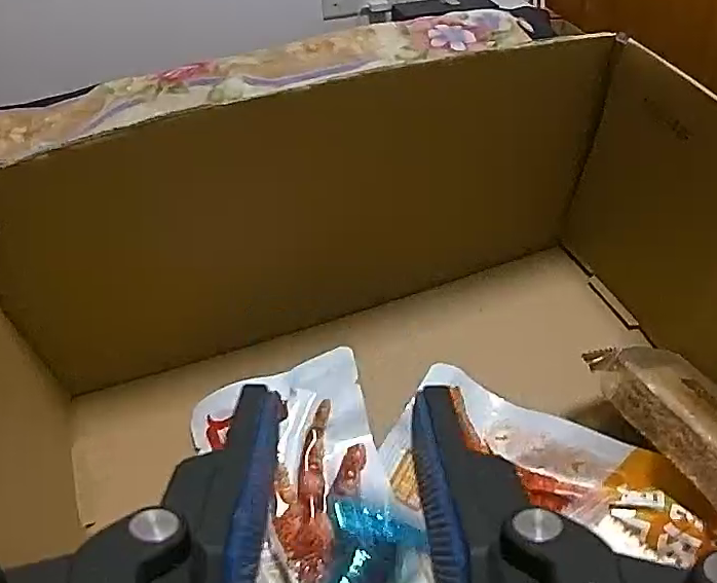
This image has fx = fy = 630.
Input: Camera distance of the surface at (206, 183)? Use inches. Use a full sentence.
Output: By my estimate, the surface at (206, 183) is 9.1 inches from the camera.
Input: If I'm looking through this camera, how far away is the surface at (464, 116)? Use inches. Use a full sentence.
Output: From the lens, the surface at (464, 116) is about 10.2 inches away.
Input: Of the surface at (586, 493) and the surface at (555, 73), which has the smaller depth? Use a full sentence.
Output: Out of the surface at (586, 493) and the surface at (555, 73), closest to the camera is the surface at (586, 493).
Input: what is distance of the surface at (327, 358) to the camera
Use inches. Use a full sentence.
Output: The surface at (327, 358) appears at a camera distance of 10.1 inches.
Input: For this image, determine the depth of the surface at (61, 445). Use inches. Use a full sentence.
Output: The distance between the lens and the surface at (61, 445) is 9.4 inches.
